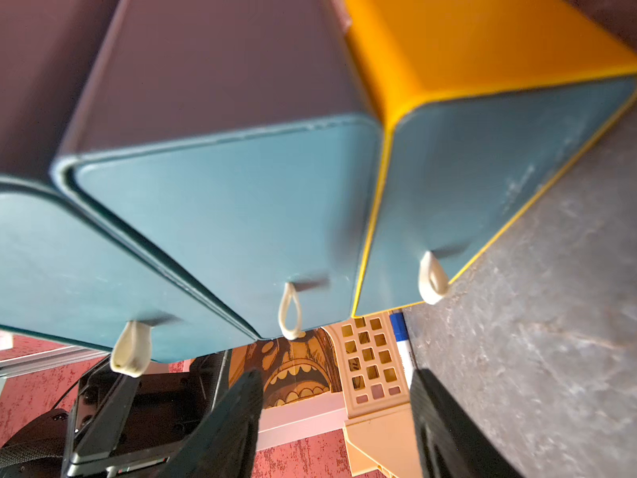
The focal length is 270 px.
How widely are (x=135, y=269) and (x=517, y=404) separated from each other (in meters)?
0.200

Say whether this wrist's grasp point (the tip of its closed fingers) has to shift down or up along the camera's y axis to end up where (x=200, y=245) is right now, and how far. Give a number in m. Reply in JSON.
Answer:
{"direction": "up", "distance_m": 0.047}

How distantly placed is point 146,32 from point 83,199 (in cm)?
4.6

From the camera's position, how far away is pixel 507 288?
5.51 inches

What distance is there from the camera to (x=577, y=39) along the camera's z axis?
0.067 m

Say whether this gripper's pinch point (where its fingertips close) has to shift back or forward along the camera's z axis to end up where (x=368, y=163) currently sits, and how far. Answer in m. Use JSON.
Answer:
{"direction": "back", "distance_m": 0.024}

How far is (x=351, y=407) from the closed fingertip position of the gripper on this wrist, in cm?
27.0

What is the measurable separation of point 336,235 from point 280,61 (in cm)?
5.5

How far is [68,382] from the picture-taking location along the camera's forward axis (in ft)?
2.397

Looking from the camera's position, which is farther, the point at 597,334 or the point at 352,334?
the point at 352,334

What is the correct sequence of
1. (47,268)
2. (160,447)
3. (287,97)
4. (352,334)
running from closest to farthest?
(287,97) → (47,268) → (160,447) → (352,334)

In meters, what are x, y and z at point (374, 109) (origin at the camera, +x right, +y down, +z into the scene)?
(0.014, -0.029, 0.064)

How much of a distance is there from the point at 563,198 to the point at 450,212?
0.044 m

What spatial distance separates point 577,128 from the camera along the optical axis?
75mm

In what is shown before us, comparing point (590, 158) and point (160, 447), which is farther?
point (160, 447)

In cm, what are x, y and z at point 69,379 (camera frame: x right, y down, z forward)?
(-64.8, 34.1, 73.5)

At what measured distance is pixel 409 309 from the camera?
30.4cm

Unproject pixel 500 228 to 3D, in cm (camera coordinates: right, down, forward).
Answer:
(9.0, -0.5, 12.7)

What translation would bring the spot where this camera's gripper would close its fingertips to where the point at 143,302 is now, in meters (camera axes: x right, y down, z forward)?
(-0.078, -0.024, 0.020)

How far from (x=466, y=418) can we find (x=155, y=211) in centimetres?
9.7

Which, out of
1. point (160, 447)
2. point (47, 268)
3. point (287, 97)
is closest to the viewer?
point (287, 97)

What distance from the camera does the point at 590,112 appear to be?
0.232 ft

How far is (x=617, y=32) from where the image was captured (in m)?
0.073

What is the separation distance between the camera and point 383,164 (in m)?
0.073

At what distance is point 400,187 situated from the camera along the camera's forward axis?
0.275 ft

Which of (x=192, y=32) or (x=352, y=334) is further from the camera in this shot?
(x=352, y=334)

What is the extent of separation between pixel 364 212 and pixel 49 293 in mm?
112
